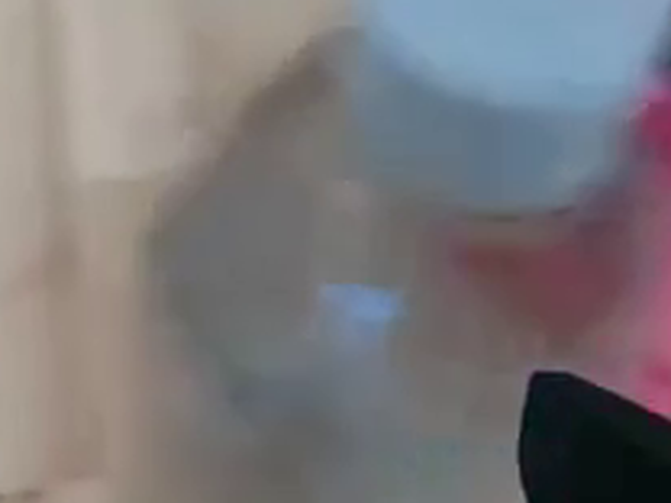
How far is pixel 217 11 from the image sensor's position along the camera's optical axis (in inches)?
15.57

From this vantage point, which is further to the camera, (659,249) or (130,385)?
(659,249)

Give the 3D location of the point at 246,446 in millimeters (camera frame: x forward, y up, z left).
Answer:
(311, -58, 27)

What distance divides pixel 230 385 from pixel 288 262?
48 mm

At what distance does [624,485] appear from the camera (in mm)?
92

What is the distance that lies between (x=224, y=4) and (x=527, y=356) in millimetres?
172

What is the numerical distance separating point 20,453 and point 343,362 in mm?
102

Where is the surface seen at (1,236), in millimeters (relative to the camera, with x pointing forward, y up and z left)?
(333, 5, 111)

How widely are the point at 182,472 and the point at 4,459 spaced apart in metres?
0.052

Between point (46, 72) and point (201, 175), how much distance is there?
72 millimetres

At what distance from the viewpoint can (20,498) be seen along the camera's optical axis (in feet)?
0.958

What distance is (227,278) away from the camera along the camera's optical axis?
0.338 meters

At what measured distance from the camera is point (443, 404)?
12.88 inches

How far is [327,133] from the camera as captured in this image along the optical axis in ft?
1.224

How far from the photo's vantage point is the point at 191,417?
31.3 cm

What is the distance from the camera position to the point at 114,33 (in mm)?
383

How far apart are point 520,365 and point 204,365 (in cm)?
9.8

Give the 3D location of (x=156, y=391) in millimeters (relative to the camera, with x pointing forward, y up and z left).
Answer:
(315, -43, 55)

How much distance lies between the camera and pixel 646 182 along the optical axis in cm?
37.5
